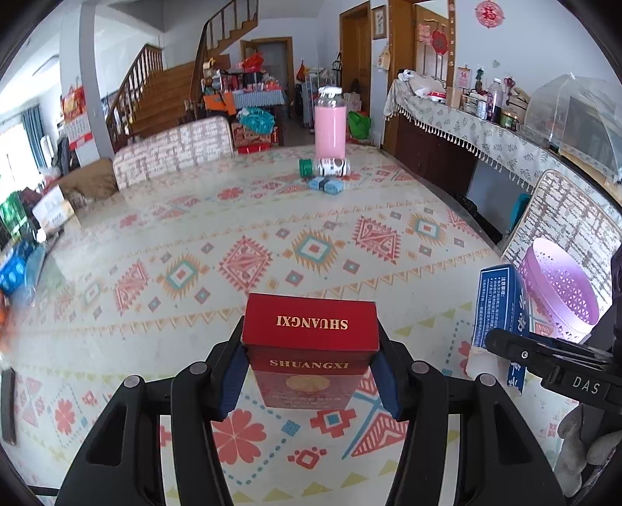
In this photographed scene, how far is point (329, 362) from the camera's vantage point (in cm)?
9.6

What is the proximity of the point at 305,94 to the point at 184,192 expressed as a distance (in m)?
3.769

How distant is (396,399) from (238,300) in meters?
0.224

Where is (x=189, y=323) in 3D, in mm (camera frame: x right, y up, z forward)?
(-134, -72, 237)

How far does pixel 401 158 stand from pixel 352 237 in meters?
1.536

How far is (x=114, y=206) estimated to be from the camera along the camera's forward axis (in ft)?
1.583

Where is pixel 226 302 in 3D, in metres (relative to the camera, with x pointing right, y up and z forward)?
(-0.096, -0.049, 0.259)

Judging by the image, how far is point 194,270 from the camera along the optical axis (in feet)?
0.975

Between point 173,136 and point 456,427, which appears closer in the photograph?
point 456,427

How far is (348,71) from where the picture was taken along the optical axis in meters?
2.864

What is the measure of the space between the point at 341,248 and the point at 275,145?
282.7 cm

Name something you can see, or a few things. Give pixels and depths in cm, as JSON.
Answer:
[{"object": "red SHUANGXI carton", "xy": [311, 339], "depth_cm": 9.2}, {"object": "fallen green-capped bottle", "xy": [325, 167], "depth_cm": 45.3}, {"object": "patterned chair", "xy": [175, 150], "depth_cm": 57.9}, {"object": "pink bottle", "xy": [329, 125], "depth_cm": 44.4}]

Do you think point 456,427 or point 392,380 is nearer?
point 392,380

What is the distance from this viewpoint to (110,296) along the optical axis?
263 millimetres

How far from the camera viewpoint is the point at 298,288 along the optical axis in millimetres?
272

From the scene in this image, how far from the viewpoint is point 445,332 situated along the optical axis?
0.216 m

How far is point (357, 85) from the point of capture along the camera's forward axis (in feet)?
9.863

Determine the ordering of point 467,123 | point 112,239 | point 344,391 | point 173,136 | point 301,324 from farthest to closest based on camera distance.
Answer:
point 467,123
point 173,136
point 112,239
point 344,391
point 301,324
